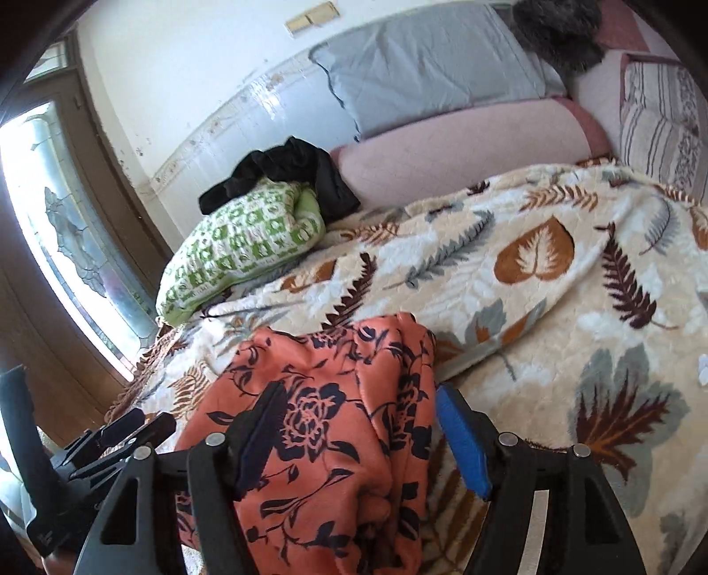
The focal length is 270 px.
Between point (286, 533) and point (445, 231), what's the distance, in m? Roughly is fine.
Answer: roughly 0.44 meters
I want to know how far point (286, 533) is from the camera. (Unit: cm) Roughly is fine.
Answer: Around 11 centimeters.
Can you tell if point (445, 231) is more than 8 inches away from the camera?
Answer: yes
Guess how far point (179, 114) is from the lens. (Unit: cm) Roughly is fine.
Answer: It's roughly 69 centimeters from the lens.
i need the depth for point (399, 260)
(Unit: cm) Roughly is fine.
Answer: Around 42 centimeters.
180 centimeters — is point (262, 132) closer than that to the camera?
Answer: yes
